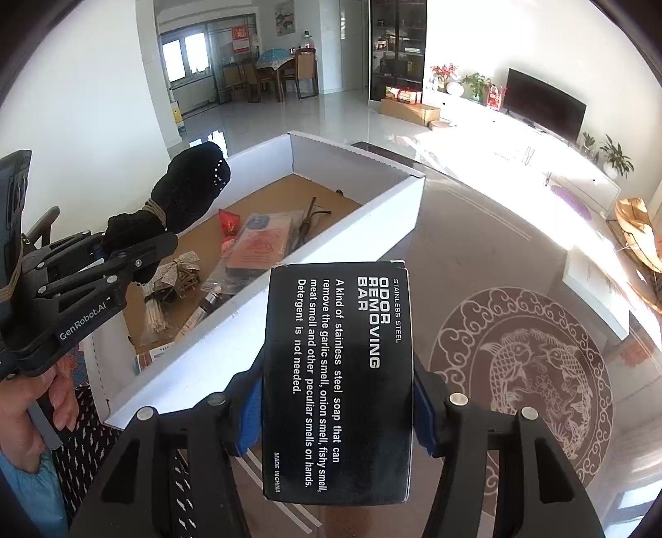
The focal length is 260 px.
Input: The point at <280, 289> is how far from the camera? Give it in cm.
Output: about 11.1 centimeters
Input: The point at <132, 313> is how far from the camera? Give it in cm.
Output: about 31.8 centimeters
Input: The point at <378, 332> is how far from the camera? Give it in cm.
Output: about 10.1 centimeters
Input: The point at <274, 169> is how far from the camera? Give it in cm.
Output: about 49.6 centimeters
Input: The point at <326, 84> is how far from the camera? Give it in cm.
Output: about 335.5 centimeters
